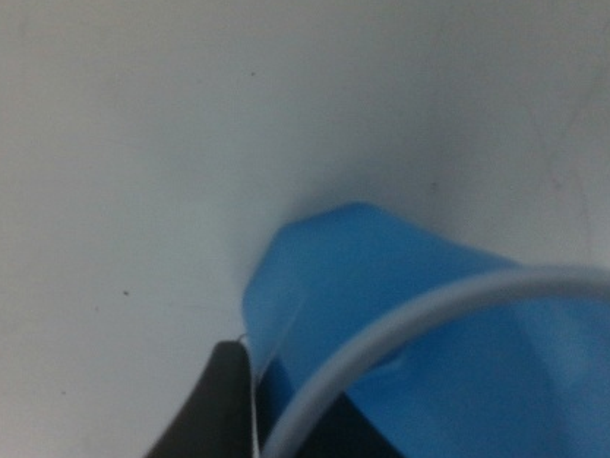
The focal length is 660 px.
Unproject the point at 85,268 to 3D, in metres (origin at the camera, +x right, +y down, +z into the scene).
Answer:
(-0.050, 0.009, 0.148)

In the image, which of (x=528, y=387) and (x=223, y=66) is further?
(x=528, y=387)

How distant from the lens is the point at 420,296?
164 millimetres

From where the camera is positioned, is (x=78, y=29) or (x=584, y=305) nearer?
(x=78, y=29)

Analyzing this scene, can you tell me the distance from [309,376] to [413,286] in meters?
0.069

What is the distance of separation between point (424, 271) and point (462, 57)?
51 mm

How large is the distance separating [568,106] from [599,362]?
2.67 inches

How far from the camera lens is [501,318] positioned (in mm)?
173

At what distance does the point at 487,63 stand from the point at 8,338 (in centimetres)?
12.8

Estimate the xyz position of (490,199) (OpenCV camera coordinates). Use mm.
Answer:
(46, -7, 169)

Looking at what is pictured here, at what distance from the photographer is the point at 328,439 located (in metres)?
0.083

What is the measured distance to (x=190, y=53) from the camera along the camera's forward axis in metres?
0.143

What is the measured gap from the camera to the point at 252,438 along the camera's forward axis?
0.099 m

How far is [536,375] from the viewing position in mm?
178

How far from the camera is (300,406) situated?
9.2 cm

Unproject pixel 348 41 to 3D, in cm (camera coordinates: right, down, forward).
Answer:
(1.0, -4.2, 15.0)

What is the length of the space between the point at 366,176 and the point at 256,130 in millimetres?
29

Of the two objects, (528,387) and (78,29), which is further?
(528,387)

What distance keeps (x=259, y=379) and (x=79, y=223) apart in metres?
0.058

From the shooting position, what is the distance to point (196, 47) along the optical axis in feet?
0.468

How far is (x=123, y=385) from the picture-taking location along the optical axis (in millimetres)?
158
